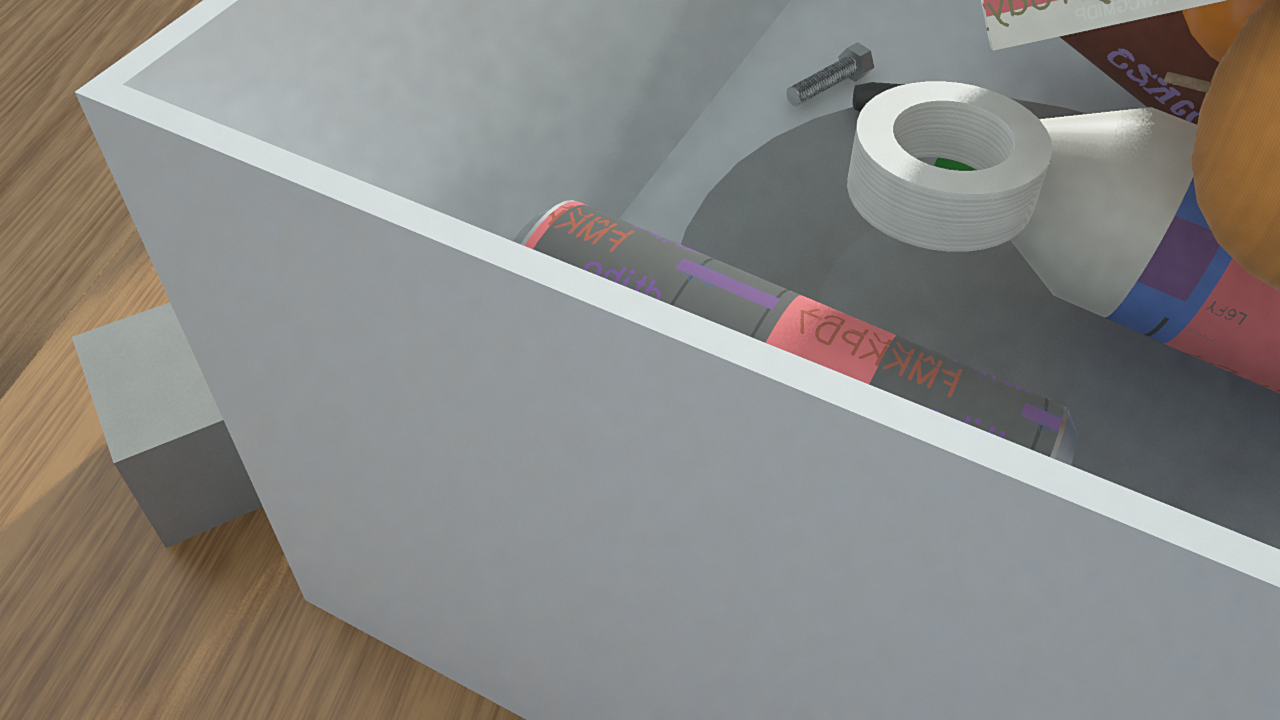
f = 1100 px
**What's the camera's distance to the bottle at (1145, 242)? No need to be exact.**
30 centimeters.

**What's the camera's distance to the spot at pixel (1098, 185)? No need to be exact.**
30 centimeters.

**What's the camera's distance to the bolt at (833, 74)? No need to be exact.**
44 centimeters.

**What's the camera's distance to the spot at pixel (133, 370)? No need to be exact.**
30 centimeters.

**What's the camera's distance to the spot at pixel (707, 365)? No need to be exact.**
14 centimeters.

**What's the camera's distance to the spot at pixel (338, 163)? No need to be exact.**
23 centimeters.

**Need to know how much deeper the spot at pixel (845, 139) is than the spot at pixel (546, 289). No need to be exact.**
26 centimeters.

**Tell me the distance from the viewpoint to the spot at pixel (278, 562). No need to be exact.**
31 centimeters.

